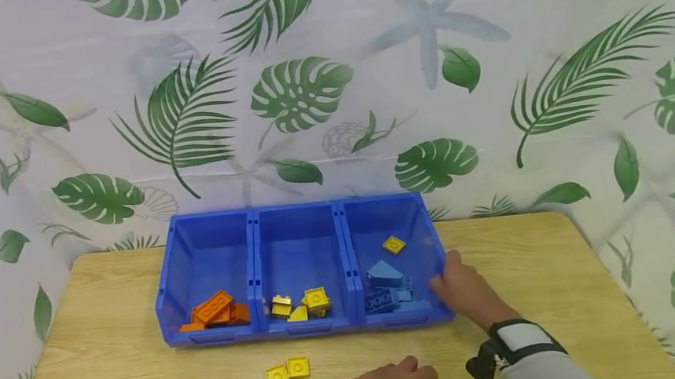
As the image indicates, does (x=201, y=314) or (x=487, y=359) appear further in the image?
(x=201, y=314)

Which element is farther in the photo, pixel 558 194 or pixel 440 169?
pixel 558 194

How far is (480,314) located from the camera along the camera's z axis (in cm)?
54.4

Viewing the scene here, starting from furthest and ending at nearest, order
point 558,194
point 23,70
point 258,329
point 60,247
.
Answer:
point 558,194
point 60,247
point 258,329
point 23,70

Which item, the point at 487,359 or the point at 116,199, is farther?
the point at 116,199

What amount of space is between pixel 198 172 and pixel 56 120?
220 millimetres

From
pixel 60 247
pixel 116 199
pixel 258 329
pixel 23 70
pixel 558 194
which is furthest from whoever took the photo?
pixel 558 194

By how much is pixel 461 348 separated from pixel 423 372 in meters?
0.131

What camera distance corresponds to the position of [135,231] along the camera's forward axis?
2.476 feet

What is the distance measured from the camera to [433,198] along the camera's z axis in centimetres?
80.8

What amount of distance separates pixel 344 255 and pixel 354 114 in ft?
0.816

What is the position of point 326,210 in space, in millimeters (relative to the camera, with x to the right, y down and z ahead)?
(-24, 47, 801)

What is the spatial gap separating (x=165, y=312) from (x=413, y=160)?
19.37 inches

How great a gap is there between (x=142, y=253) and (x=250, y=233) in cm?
27.4

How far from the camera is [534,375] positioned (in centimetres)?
45.9

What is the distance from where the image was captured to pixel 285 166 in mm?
685

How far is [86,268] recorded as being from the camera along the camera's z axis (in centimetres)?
75.9

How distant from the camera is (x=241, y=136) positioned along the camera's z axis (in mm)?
615

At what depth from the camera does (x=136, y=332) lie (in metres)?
0.670

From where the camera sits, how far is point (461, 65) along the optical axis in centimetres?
58.4

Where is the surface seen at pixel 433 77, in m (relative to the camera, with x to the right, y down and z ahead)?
(0.133, -0.173, 0.596)

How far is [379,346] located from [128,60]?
1.943ft

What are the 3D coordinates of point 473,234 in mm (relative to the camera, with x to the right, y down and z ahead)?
(266, 99, 833)
